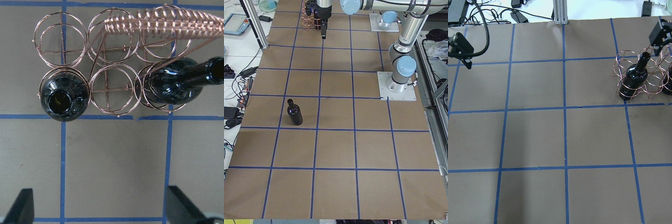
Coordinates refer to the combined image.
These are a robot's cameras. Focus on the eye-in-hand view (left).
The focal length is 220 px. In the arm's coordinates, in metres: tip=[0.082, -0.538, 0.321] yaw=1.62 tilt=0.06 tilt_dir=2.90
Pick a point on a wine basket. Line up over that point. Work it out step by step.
Wine basket: at (156, 22)
Going straight down, the gripper lands at: (85, 133)
Offset right in the image ≈ 0.039 m
Offset up in the image ≈ 0.118 m
Image right, in the arm's axes = (cos(yaw), sin(yaw)) = (cos(1.62), sin(1.62)) = (-0.049, 0.999)
Image up, in the arm's axes = (-sin(yaw), cos(yaw)) = (-0.999, -0.049)
Move = offset right * image right + offset up * image up = 0.039 * (-0.049, 0.999) + 0.118 * (-0.999, -0.049) = (-0.120, 0.033) m
Target = tip + move = (0.082, -0.538) + (-0.120, 0.033) = (-0.038, -0.505) m
Distance to move = sqrt((-0.120)^2 + 0.033^2) = 0.124 m
Lined up before the move (within 0.02 m)? 0.124 >= 0.02, so no
